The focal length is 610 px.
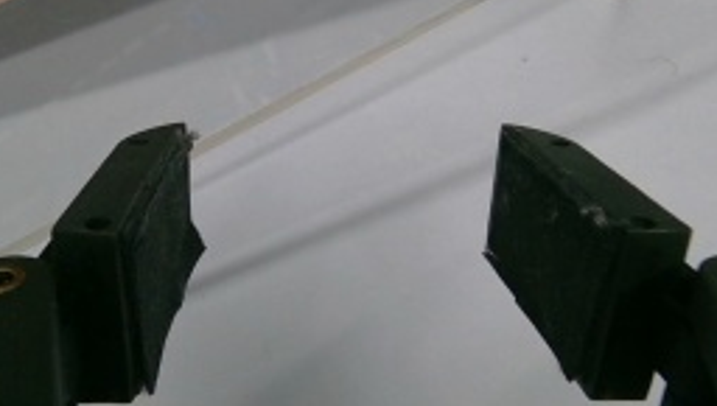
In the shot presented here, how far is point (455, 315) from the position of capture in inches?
6.11

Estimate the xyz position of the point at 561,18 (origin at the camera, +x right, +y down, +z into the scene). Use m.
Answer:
(0.073, -0.067, 0.224)

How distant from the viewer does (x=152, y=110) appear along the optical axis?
0.562 feet

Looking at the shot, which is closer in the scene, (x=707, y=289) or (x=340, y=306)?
(x=707, y=289)

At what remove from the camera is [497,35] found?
213mm

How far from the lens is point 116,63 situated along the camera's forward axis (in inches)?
7.01

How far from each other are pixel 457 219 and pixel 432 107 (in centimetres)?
4.0

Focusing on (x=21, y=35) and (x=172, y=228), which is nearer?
(x=172, y=228)

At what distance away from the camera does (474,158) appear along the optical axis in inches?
7.19

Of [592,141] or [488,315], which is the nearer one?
[488,315]

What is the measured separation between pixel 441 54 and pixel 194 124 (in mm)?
85

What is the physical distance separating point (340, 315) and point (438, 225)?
0.125 feet

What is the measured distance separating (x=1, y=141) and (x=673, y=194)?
194 mm

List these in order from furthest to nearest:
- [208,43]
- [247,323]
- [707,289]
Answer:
1. [208,43]
2. [247,323]
3. [707,289]

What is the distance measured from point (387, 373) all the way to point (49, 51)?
0.136 meters

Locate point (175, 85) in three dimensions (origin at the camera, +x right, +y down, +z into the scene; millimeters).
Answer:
(-55, -35, 178)

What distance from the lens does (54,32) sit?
0.592 feet

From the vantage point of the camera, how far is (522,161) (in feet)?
0.322

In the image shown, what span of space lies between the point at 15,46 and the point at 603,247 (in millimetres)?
175

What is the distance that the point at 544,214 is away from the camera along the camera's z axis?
0.302 ft

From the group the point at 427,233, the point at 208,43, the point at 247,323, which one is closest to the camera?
the point at 247,323

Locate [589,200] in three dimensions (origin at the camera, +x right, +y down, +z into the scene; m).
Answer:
(0.030, 0.000, 0.083)

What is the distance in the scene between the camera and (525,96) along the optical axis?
200 mm
